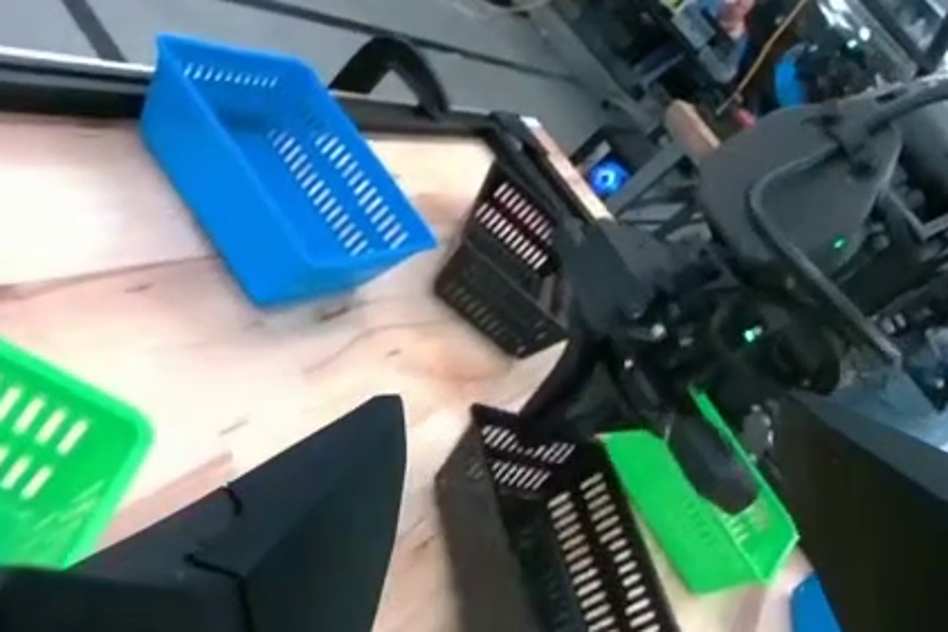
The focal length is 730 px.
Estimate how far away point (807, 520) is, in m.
0.096
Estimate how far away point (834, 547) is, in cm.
8.9
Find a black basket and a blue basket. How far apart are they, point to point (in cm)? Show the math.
Black basket: pixel (569, 626), depth ≈ 38.2 cm
Blue basket: pixel (250, 194), depth ≈ 36.1 cm
Difference in the image plane ≈ 27.5 cm
Depth difference = 38.2 − 36.1 = 2.1 cm
Straight-line distance = √(difference in the image plane² + depth difference²) = √(27.5² + 2.1²) = 27.6 cm
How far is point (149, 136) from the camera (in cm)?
39.1
